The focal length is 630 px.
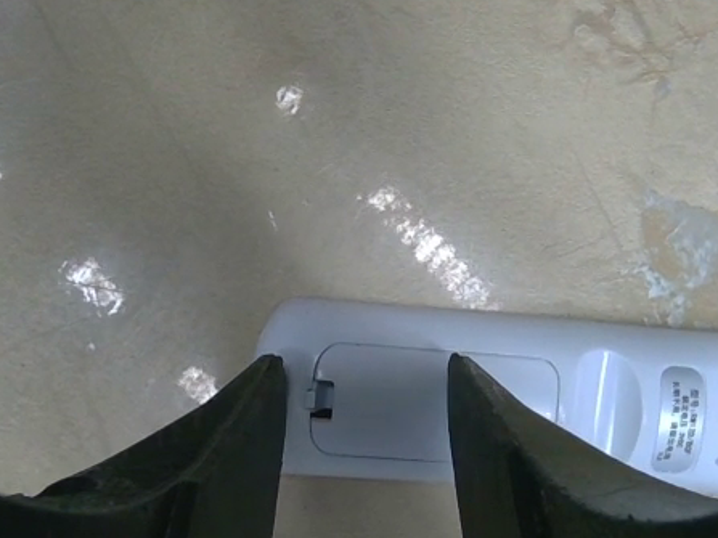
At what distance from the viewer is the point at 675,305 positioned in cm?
18.0

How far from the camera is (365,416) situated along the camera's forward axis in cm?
15.3

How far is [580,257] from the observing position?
177 mm

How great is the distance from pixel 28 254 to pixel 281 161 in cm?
7.0

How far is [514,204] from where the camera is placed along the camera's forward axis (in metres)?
0.176

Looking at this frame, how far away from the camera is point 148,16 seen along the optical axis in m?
0.167

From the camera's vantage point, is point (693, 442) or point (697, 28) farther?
point (697, 28)

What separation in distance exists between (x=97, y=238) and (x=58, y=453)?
0.058 meters

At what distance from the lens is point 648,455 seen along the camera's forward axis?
15.9 cm

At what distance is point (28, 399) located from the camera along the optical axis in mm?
166

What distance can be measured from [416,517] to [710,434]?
0.081 metres

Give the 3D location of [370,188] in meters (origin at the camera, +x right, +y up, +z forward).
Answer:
(0.003, 0.022, 0.172)

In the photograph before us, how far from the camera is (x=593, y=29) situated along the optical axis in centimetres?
17.7

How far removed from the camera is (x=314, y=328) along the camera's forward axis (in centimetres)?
15.7

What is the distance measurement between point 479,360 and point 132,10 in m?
0.126

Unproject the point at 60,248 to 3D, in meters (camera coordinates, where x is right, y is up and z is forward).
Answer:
(-0.078, 0.005, 0.166)

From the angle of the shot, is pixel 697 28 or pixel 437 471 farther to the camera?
pixel 697 28

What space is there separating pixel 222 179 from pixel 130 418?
0.068 meters

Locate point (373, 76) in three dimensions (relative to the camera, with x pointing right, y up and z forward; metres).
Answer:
(0.004, 0.052, 0.172)

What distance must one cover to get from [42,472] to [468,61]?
15.9 centimetres
